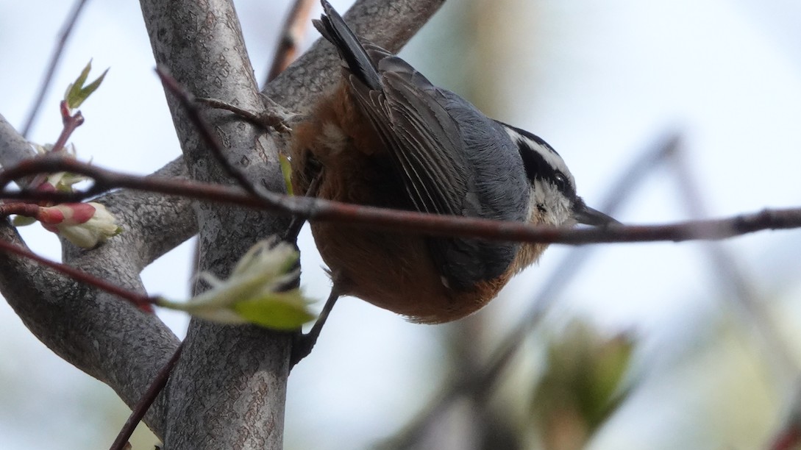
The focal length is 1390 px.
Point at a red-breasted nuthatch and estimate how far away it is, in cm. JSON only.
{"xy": [423, 175], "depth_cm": 33.7}
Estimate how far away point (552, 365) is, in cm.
23.5
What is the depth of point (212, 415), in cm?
27.9
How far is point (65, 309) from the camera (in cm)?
31.8
